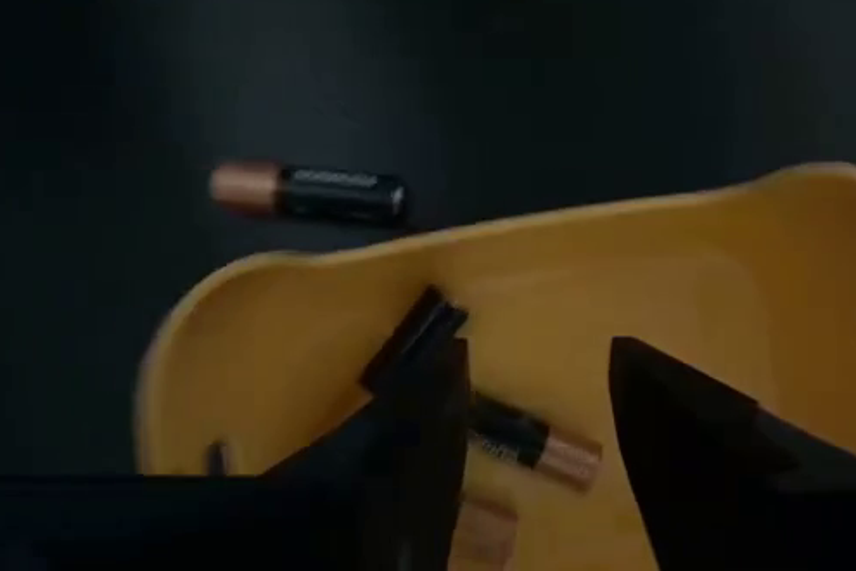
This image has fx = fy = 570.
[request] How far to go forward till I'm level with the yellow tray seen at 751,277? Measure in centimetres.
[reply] about 4.5 centimetres
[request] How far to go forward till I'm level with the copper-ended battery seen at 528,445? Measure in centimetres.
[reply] about 2.7 centimetres
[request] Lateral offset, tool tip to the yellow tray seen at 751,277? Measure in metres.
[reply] right 0.062 metres
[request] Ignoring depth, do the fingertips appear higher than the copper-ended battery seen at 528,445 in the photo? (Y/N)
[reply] Y
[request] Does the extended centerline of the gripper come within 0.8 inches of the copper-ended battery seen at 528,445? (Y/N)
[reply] N
